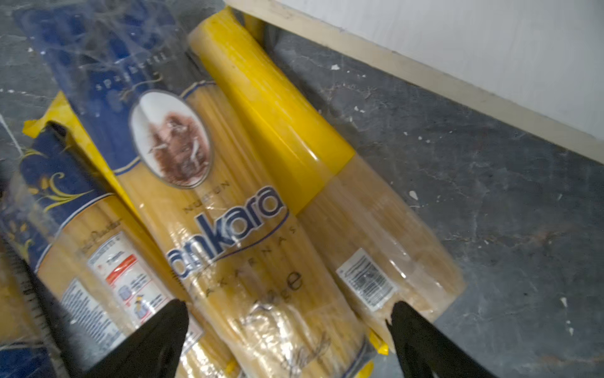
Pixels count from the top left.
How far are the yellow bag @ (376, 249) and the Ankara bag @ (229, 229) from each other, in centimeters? I get 10.0 centimeters.
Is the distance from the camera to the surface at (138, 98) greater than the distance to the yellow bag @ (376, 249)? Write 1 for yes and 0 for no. 0
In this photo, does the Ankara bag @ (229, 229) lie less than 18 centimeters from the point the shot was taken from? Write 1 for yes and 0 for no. 1
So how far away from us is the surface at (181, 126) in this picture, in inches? Maybe 4.7 inches.
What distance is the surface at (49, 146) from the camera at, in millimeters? Roughly 138 millimeters from the viewpoint.
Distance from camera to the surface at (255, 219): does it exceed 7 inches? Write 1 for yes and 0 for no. 0
